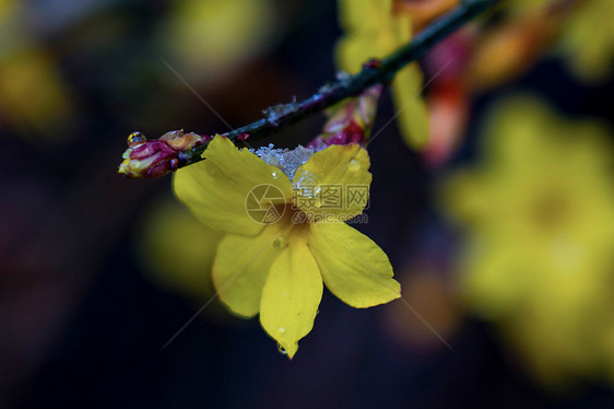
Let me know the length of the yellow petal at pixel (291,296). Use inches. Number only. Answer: 0.5
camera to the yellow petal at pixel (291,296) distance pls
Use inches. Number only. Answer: 2.9
